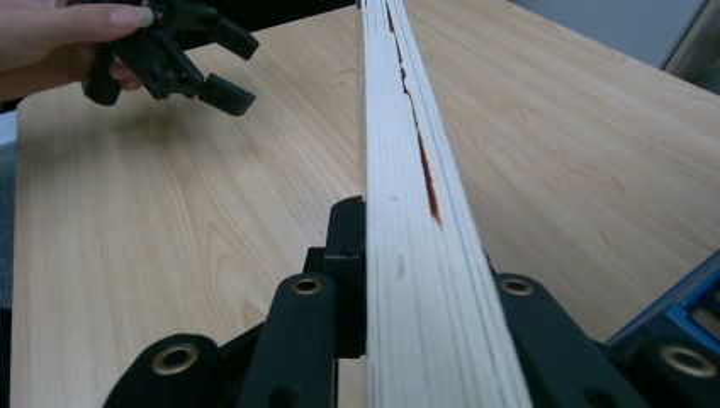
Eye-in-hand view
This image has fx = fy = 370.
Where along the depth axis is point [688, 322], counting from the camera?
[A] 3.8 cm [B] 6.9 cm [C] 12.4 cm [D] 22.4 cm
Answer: [C]
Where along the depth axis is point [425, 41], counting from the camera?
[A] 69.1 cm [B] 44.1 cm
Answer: [B]
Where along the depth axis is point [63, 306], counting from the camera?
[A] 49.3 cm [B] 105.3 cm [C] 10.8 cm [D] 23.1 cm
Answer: [D]
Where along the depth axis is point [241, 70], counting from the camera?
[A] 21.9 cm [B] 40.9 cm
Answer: [B]
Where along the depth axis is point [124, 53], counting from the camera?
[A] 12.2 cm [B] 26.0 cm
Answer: [B]
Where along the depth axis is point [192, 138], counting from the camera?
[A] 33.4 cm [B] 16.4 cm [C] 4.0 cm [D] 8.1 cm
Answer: [A]
